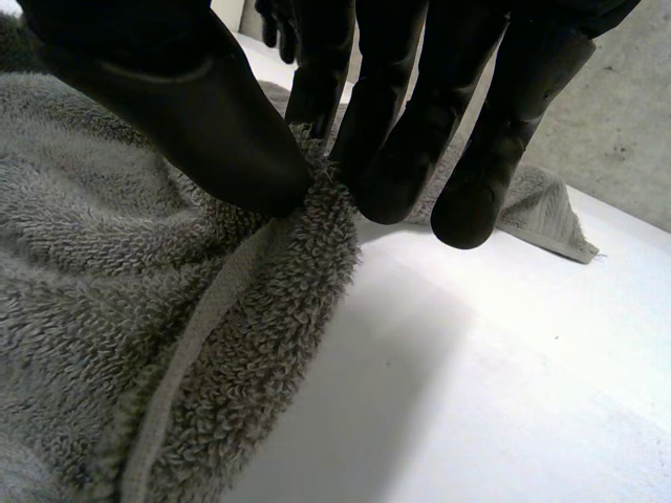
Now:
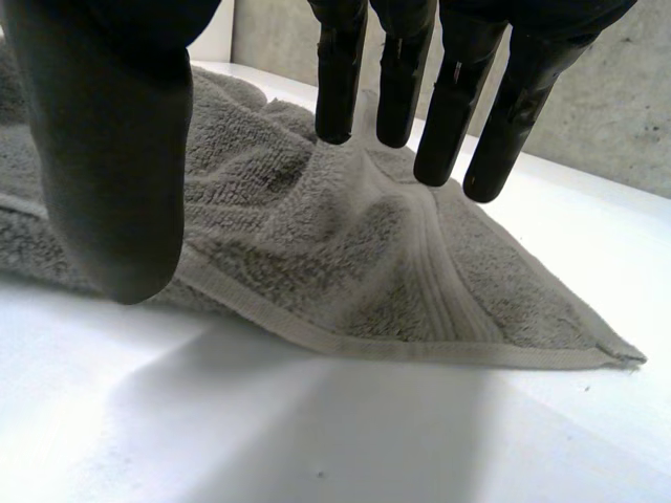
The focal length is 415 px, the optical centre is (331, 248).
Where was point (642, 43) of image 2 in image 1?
[621, 73]
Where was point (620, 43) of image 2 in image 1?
[602, 70]
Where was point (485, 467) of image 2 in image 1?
[491, 376]
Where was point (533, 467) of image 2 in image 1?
[521, 380]
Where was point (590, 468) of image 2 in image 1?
[558, 385]
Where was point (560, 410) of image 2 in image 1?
[539, 349]
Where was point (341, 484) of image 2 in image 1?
[400, 374]
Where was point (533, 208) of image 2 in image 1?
hidden
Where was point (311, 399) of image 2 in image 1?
[372, 322]
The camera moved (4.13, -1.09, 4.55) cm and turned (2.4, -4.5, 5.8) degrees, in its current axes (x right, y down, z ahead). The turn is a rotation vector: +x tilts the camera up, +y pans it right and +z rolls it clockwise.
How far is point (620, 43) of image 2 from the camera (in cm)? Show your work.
Same point in image 1: (602, 70)
Lens distortion: small
Corrected for the turn = (602, 70) rotated by (-2.4, 4.5, -5.8) degrees = (626, 52)
Shift in y = 52 - 43 = 9 px, too small to triangulate
Depth ≈ 52.5 cm
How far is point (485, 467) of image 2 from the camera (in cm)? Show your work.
Same point in image 1: (491, 376)
Lens distortion: small
Corrected for the turn = (491, 376) rotated by (-2.4, 4.5, -5.8) degrees = (546, 381)
Shift in y = 381 - 467 = -86 px
Pixels from centre = 381 - 248 = 133 px
Depth = (focal length · move down - pixels from centre · move ahead) / shift = (415 · (-1.09) - 133 · 4.55) / (-86) = (-452.35 - 605.15) / (-86) = -1057.5 / (-86) = 12.3 cm
